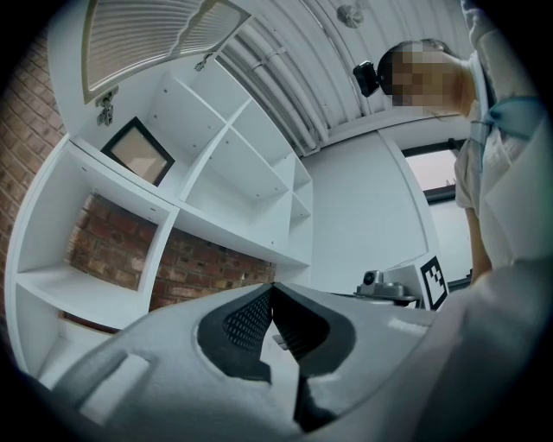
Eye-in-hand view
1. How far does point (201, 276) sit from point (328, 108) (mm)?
Around 1884 mm.
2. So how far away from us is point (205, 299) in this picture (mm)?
Around 73 mm.
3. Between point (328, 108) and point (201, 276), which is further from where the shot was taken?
Point (328, 108).
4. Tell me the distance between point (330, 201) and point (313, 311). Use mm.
Around 1187 mm.
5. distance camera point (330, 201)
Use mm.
Around 1126 mm.
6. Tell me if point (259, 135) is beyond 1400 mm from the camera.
No.
